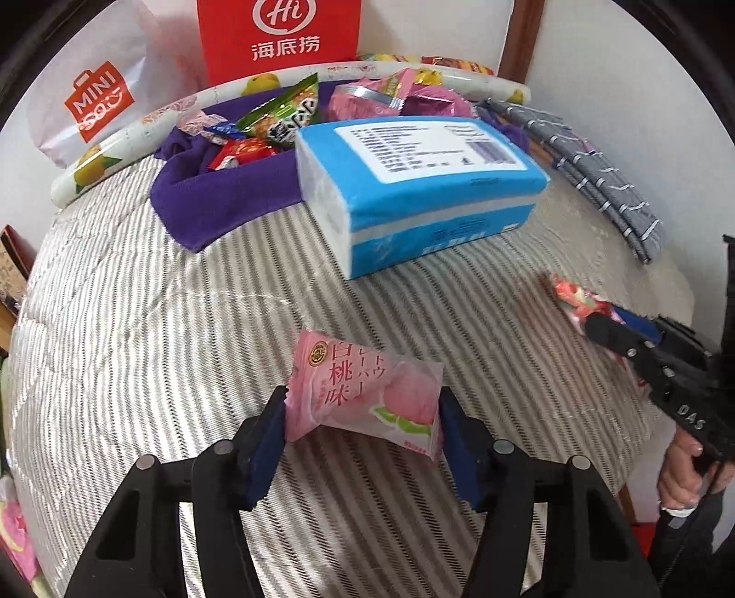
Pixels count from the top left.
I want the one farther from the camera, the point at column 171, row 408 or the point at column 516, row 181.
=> The point at column 516, row 181
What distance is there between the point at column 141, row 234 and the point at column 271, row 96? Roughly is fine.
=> 23 centimeters
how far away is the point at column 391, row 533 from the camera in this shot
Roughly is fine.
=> 10 centimeters
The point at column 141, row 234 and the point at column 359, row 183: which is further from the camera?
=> The point at column 141, row 234
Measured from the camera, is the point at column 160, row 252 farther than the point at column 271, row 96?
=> No
